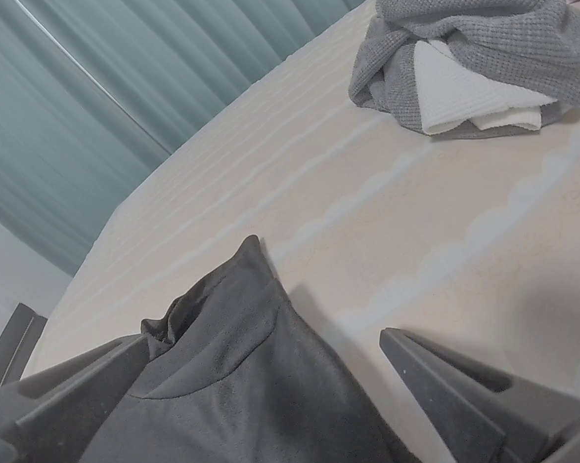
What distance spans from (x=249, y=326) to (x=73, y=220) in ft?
6.746

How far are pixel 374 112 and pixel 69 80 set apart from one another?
157.4 centimetres

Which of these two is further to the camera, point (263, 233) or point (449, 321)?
point (263, 233)

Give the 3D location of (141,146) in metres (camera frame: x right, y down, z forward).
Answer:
(-0.832, -0.475, 1.242)

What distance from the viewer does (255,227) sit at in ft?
0.754

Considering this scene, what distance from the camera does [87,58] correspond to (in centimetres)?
87.3

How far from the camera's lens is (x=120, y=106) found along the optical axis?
107.6cm

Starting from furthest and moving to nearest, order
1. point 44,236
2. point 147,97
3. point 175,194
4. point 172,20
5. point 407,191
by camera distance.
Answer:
point 44,236 > point 147,97 > point 172,20 > point 175,194 > point 407,191

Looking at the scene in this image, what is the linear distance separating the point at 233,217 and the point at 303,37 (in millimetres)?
1201

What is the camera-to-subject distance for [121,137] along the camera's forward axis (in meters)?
1.183

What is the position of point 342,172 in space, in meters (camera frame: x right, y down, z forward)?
(0.043, -0.047, 0.203)

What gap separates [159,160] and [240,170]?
1228 millimetres

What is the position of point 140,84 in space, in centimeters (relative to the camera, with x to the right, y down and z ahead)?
(-74.6, -74.3, 103.2)

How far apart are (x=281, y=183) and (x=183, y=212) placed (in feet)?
0.682

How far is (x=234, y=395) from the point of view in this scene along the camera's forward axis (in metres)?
0.118

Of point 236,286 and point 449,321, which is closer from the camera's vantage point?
point 449,321

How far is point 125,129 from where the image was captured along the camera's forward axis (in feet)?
3.807

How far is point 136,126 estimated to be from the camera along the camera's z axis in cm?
116.5

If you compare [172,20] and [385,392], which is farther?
[172,20]

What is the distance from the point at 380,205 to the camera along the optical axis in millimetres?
160

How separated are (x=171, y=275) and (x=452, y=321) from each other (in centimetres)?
26.8

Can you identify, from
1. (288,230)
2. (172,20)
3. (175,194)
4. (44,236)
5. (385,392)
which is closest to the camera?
(385,392)

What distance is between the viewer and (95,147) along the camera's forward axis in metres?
1.182
